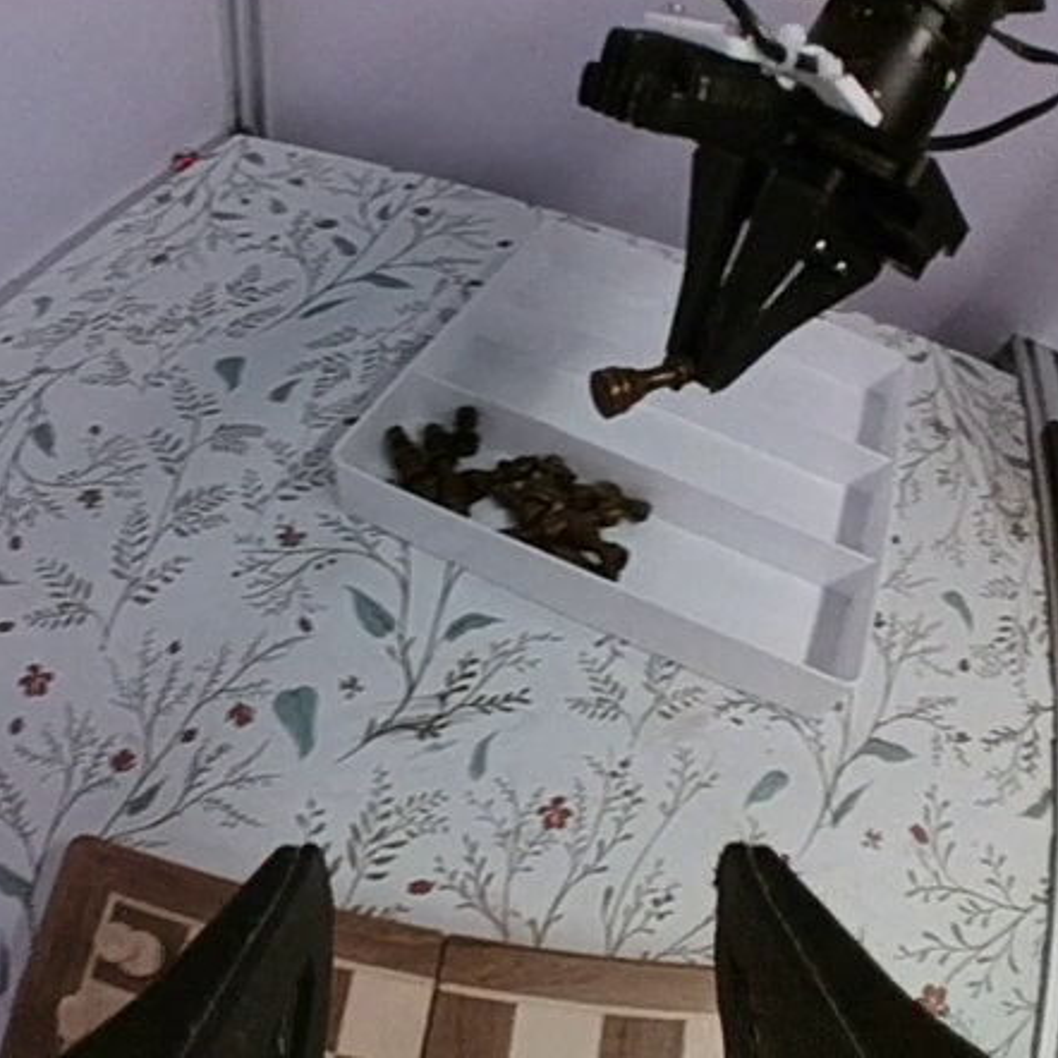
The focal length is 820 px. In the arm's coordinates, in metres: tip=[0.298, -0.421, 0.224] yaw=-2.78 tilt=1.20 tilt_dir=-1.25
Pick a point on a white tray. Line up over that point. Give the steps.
White tray: at (764, 477)
Going straight down, the gripper lands at: (458, 1014)
Error right in the picture ≈ 0.162 m
Error up in the picture ≈ 0.282 m
Picture right, in the arm's axes = (cos(yaw), sin(yaw)) = (cos(-2.78), sin(-2.78)) = (-0.935, -0.354)
Picture up, in the arm's axes = (-sin(yaw), cos(yaw)) = (0.354, -0.935)
Move = error right × picture right + error up × picture up = 0.162 × (-0.935, -0.354) + 0.282 × (0.354, -0.935) = (-0.052, -0.321) m
New position = tip + move = (0.298, -0.421) + (-0.052, -0.321) = (0.246, -0.742) m
Length of the move = √((-0.052)² + (-0.321)²) = 0.325 m
Lined up to begin with (within 0.02 m)? 0.325 ≥ 0.02, so no
